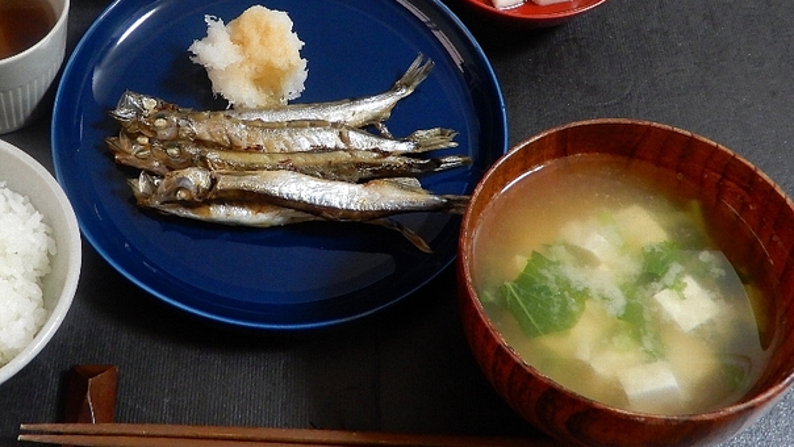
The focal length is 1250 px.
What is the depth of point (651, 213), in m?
0.470
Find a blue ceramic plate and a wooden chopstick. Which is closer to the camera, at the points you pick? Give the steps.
Blue ceramic plate: pixel (339, 66), depth ≈ 56.7 cm
Wooden chopstick: pixel (326, 446), depth ≈ 46.2 cm
Depths: 46.2 < 56.7
Closer to the camera: wooden chopstick
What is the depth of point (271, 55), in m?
0.545
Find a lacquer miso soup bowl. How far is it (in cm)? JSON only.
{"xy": [636, 288], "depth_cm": 45.6}
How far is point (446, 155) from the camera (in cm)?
53.6
